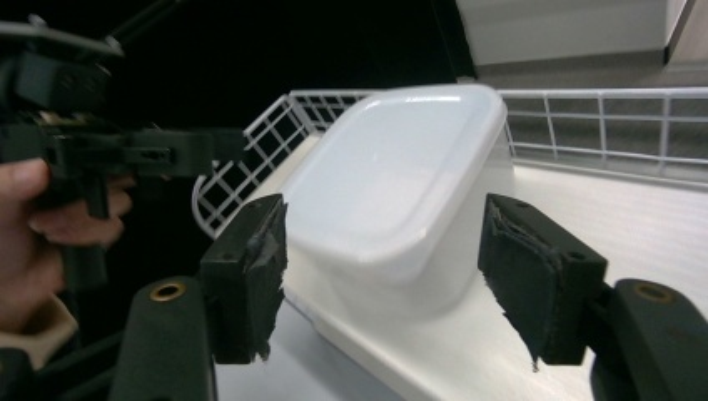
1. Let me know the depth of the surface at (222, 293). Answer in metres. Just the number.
0.072
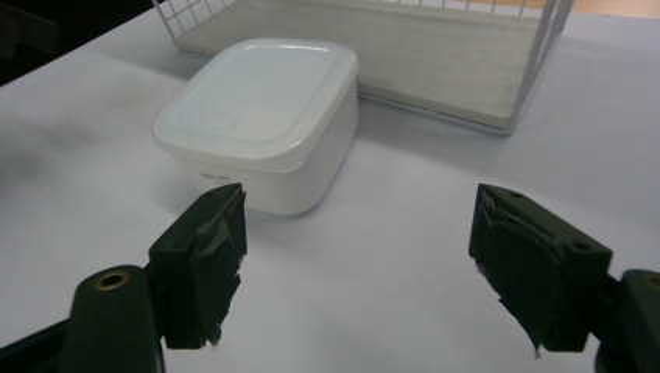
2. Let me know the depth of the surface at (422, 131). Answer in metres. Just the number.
0.263
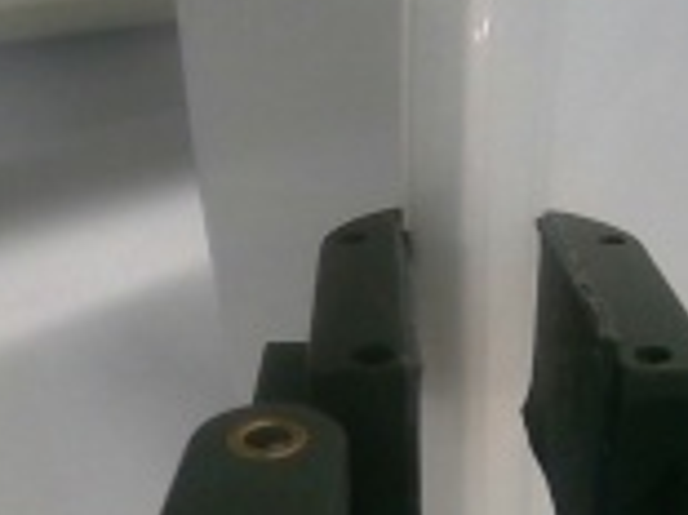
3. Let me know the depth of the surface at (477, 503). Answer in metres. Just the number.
0.120
